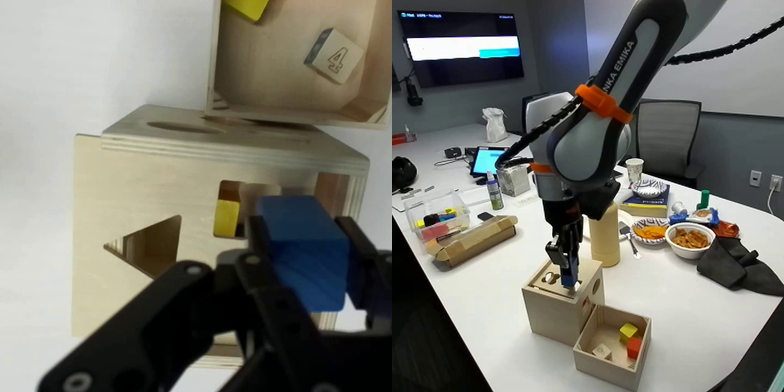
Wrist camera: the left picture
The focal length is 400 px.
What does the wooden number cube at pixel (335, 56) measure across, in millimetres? 36 mm
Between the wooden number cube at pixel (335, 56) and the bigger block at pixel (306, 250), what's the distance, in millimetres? 209 mm
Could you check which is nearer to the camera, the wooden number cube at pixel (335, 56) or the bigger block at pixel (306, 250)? The bigger block
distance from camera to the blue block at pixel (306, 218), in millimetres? 161 mm
